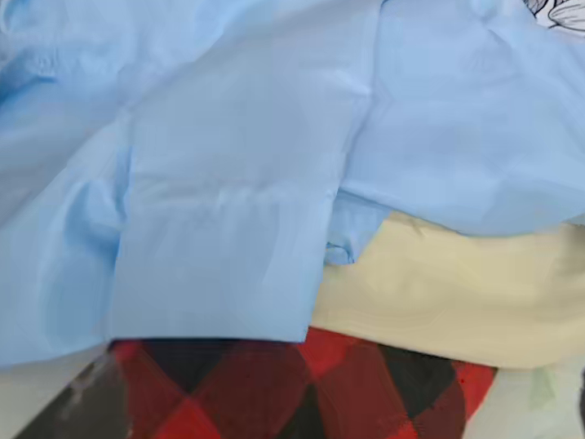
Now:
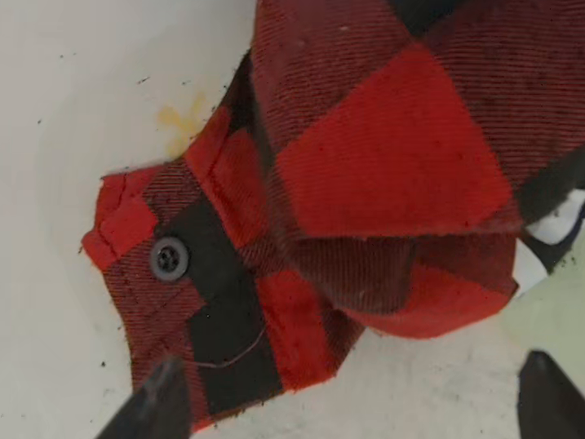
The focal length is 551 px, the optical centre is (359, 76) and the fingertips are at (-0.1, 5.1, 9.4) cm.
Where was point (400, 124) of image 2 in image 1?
out of view
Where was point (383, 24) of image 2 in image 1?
[168, 392]
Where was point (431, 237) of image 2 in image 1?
out of view
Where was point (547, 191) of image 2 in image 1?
out of view
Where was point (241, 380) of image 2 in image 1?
out of view
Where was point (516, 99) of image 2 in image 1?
[242, 415]
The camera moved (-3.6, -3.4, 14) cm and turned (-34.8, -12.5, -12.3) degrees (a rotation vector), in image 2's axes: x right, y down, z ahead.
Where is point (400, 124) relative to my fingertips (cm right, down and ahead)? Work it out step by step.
Same point in image 1: out of view, so can't triangulate
Estimated depth ≈ 11.2 cm
Right of the camera = (x - centre x) · depth / focal length = (400 - 359) · 11.2 / 551 = 0.8 cm
Down from the camera = (y - centre y) · depth / focal length = (124 - 76) · 11.2 / 551 = 1.0 cm
From the fingertips = (right, down, depth) - fingertips = (0.8, 1.0, 11.2) - (-0.1, 5.1, 9.4) = (0.9, -4.1, 1.8) cm
Would closing now pinch that exact spot? no
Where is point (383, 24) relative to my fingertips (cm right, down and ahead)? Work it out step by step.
Same point in image 1: (168, 392)
Lens distortion: small
Corrected for the turn = (168, 392) rotated by (34.8, 12.5, 12.3) degrees = (292, -4)
Shift in x = 292 - 383 = -91 px
Pixels from centre = 292 - 359 = -67 px
Depth = (focal length · move right - pixels from centre · move ahead) / shift = (551 · (-3.6) - (-67) · 14) / (-91) = (-1983.6 - (-938)) / (-91) = -1045.6 / (-91) = 11.5 cm
Right of the camera = (x - centre x) · depth / focal length = (383 - 359) · 11.5 / 551 = 0.5 cm
Down from the camera = (y - centre y) · depth / focal length = (24 - 76) · 11.5 / 551 = -1.1 cm
From the fingertips = (right, down, depth) - fingertips = (0.5, -1.1, 11.5) - (-0.1, 5.1, 9.4) = (0.6, -6.2, 2.1) cm
Would closing now pinch that exact spot? no
